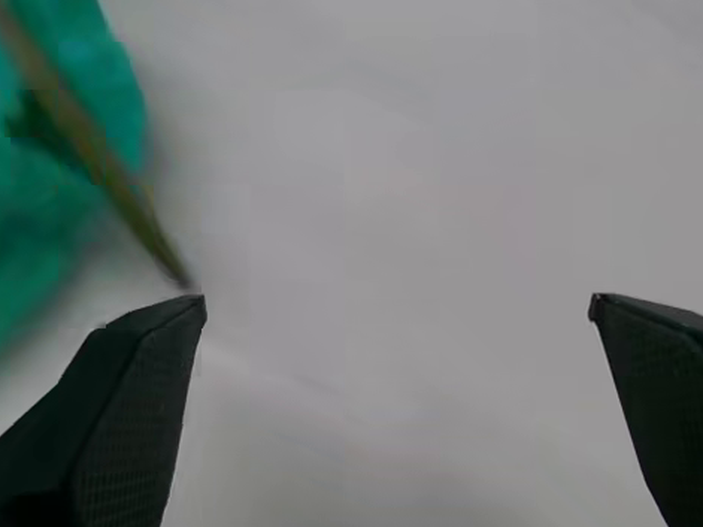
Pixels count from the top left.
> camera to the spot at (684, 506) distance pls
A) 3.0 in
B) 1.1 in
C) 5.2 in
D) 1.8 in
A) 3.0 in
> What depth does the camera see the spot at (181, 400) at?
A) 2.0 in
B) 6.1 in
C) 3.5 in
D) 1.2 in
C) 3.5 in
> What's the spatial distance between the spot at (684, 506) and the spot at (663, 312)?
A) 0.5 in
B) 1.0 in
B) 1.0 in
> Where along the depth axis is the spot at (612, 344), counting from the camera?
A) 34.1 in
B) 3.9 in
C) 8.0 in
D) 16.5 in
B) 3.9 in
